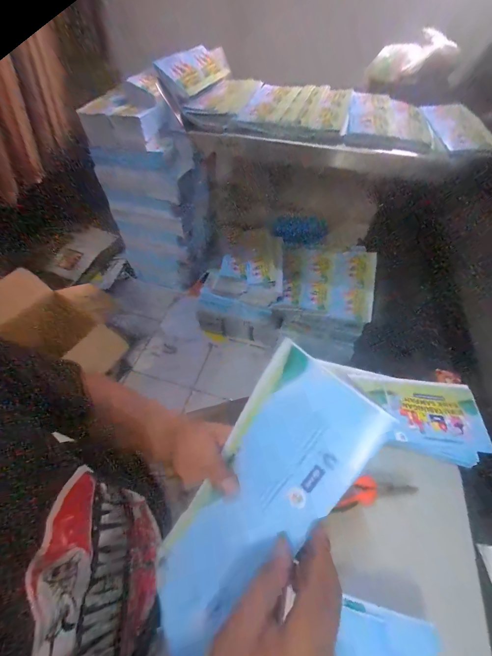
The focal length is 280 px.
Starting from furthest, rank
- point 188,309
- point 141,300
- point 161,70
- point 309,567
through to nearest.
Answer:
1. point 141,300
2. point 188,309
3. point 161,70
4. point 309,567

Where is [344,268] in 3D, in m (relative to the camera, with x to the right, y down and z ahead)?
(0.410, -0.247, 1.146)

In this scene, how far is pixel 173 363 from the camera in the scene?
55.14 inches

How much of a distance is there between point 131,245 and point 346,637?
4.994ft

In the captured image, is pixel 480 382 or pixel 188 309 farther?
pixel 188 309

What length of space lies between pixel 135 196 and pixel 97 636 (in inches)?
50.93

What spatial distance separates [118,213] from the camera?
127.2cm

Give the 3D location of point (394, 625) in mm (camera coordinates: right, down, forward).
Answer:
(174, 350, 324)

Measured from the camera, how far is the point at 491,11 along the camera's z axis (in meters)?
0.86

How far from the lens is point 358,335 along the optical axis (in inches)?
43.34

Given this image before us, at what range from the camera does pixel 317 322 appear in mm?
1135

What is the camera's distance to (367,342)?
42.70 inches

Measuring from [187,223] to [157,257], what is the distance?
0.28 m

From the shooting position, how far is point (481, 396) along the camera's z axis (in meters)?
0.65

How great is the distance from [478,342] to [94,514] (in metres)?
0.88

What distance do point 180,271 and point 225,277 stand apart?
0.49 m

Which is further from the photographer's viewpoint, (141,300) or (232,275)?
(141,300)

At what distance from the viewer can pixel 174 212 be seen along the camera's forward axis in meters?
1.28

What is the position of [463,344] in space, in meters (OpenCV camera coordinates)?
(0.590, 0.045, 0.747)

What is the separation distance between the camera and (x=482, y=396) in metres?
0.65

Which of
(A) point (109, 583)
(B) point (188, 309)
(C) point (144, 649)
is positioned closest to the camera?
(A) point (109, 583)

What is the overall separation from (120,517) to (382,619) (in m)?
0.34
